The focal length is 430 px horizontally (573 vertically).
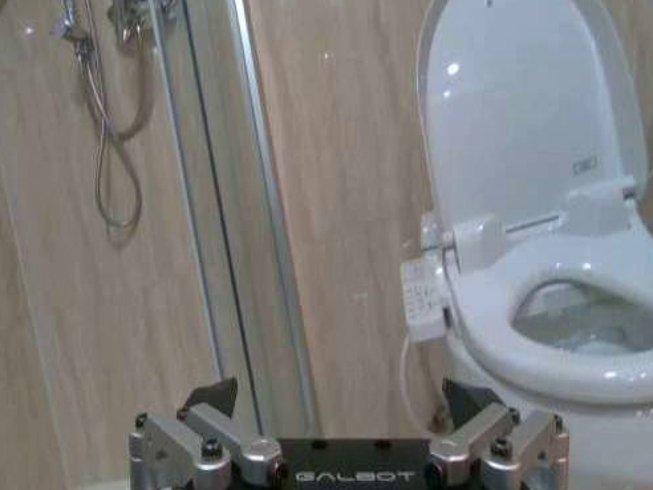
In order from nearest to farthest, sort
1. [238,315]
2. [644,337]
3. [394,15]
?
[644,337], [238,315], [394,15]

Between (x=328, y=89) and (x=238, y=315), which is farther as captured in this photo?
(x=328, y=89)

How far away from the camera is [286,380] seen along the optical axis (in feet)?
4.051

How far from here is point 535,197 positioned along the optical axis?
2.845ft

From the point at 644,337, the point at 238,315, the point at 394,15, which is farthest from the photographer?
the point at 394,15

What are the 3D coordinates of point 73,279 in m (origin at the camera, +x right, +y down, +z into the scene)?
(-0.769, 0.078, 1.288)

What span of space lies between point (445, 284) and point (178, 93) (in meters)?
0.591

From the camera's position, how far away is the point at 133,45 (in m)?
1.231

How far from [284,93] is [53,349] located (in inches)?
36.25

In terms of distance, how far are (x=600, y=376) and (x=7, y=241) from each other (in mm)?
1499

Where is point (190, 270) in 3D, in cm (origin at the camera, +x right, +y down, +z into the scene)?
(-39.6, 5.4, 124.4)

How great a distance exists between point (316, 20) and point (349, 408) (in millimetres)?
815

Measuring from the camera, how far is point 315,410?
1241mm

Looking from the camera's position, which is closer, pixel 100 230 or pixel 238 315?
pixel 238 315

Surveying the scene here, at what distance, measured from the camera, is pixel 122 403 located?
1.296 metres

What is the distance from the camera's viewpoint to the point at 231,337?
85.5cm

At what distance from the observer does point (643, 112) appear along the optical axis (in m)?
1.081

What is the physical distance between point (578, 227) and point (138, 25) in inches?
45.56

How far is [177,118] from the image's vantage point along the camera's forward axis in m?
0.802

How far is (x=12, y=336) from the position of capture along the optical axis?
1.239m

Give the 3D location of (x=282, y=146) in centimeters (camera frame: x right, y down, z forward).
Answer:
(-12.6, -20.8, 120.8)

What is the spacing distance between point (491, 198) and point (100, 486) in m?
1.293
